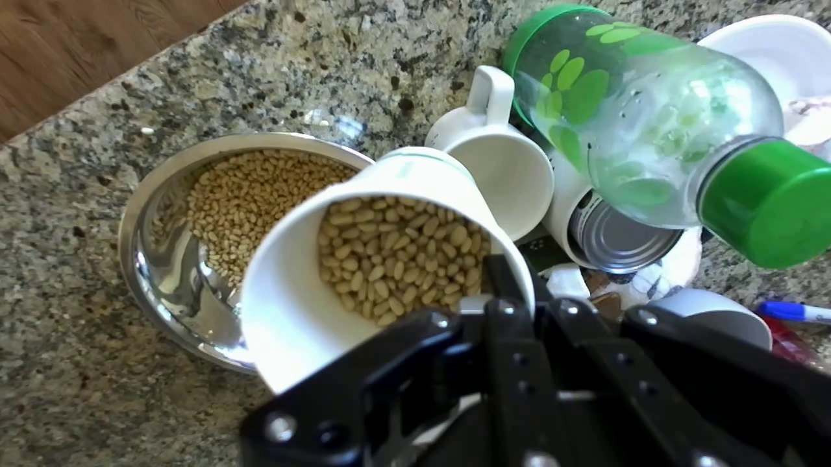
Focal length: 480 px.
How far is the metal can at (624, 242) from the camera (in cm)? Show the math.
True size ≈ 7.3 cm
Edges: (570, 218), (660, 258)
Size in pixels = √((660 − 570)² + (258 − 218)²) = 98 px
Depth = focal length × true size / size in pixels = 480 × 7.3 / 98 = 35.8 cm
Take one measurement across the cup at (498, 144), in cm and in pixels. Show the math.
True size ≈ 9.9 cm
Edges: (464, 107), (550, 202)
Size in pixels = √((550 − 464)² + (202 − 107)²) = 128 px
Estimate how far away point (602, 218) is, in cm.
33.1
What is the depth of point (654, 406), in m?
0.082
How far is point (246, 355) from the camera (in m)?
0.427
